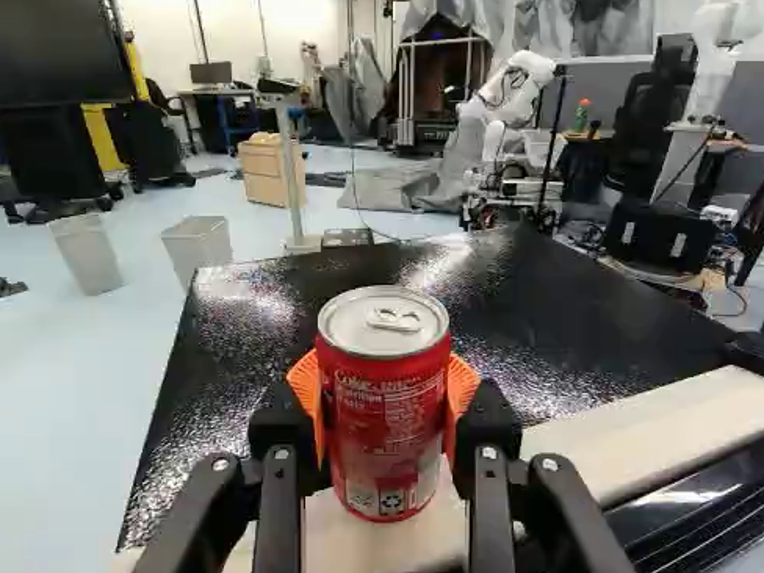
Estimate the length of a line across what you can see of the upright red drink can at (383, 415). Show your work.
Actual size ≈ 11.5 cm
Endpoints: (383, 287), (383, 522)
Size in the image = 522 − 287 = 235 px
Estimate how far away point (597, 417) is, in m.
0.240
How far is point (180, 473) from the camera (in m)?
0.227
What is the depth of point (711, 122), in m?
1.375
